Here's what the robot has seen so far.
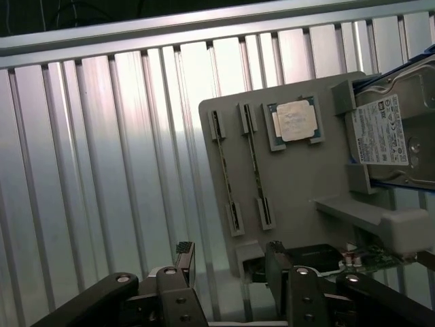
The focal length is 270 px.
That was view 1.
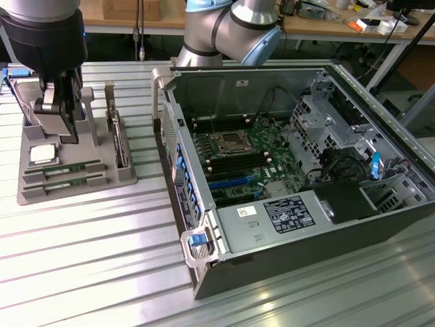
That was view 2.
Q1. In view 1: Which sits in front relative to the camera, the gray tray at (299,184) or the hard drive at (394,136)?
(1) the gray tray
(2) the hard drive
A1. (2) the hard drive

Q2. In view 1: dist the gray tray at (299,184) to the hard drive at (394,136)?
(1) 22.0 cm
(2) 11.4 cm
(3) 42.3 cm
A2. (2) 11.4 cm

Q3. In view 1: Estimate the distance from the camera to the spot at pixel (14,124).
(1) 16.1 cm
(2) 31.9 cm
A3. (2) 31.9 cm

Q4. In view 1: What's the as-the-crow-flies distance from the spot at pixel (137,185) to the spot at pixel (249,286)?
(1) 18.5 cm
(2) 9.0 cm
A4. (1) 18.5 cm

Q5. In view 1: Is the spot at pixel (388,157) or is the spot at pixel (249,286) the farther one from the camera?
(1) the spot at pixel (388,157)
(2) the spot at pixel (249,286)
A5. (2) the spot at pixel (249,286)

